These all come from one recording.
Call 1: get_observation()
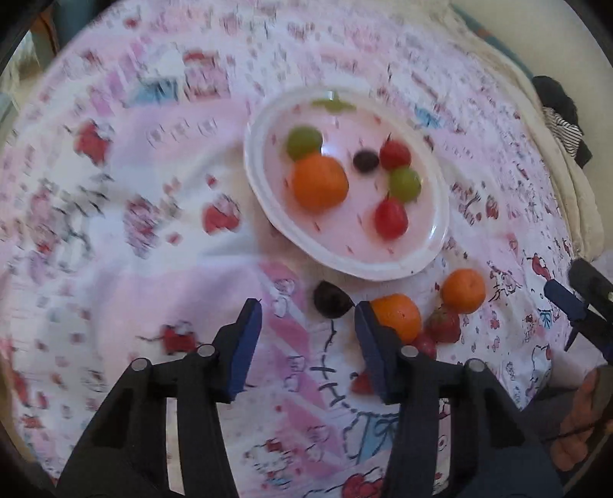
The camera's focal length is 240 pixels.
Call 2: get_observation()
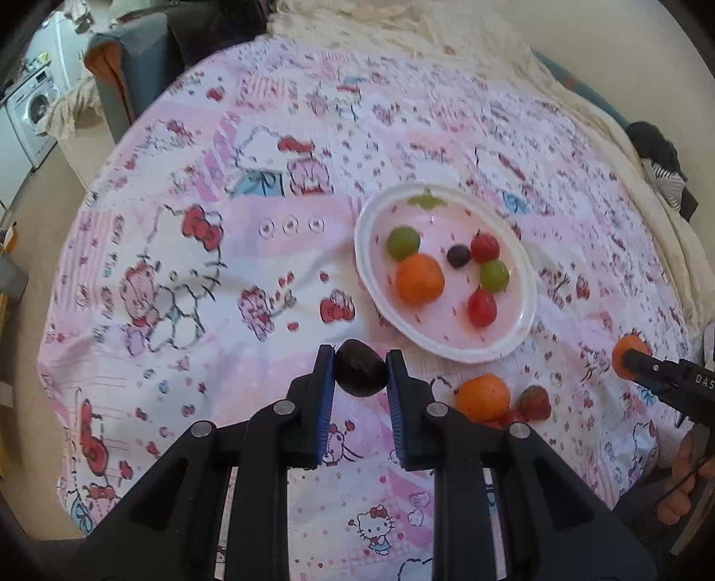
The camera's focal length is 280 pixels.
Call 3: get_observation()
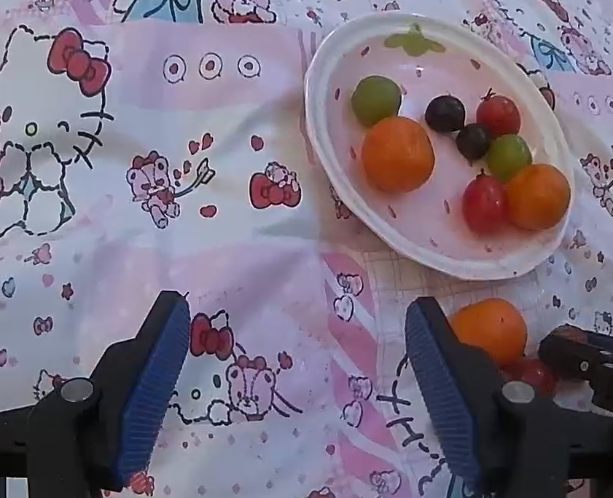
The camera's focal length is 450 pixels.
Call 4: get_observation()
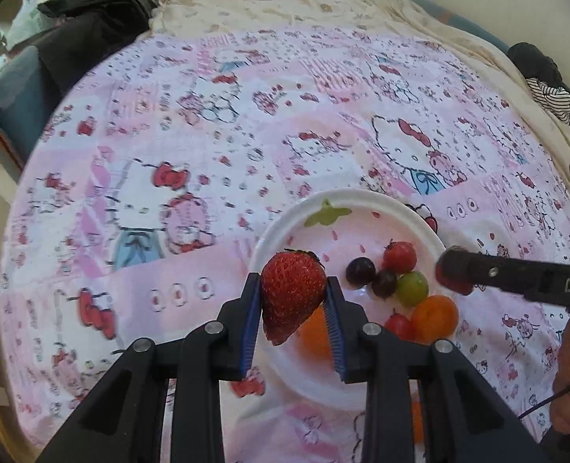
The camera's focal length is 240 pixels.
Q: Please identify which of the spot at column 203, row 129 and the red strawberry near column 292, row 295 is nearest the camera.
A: The red strawberry near column 292, row 295.
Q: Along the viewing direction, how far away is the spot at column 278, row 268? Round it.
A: Around 11 centimeters.
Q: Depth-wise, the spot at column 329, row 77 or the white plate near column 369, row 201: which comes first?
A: The white plate near column 369, row 201.
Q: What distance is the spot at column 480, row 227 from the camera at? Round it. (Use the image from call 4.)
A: Around 23 centimeters.
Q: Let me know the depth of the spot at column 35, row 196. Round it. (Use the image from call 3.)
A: Around 20 centimeters.
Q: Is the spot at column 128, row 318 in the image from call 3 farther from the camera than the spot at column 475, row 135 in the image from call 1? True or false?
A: False.
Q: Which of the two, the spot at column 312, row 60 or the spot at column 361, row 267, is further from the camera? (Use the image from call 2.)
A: The spot at column 312, row 60.
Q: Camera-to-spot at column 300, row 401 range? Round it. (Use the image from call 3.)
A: Around 20 centimeters.
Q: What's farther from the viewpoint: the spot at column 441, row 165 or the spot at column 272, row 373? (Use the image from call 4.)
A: The spot at column 441, row 165.
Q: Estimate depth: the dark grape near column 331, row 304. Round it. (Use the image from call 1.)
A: Around 15 centimeters.
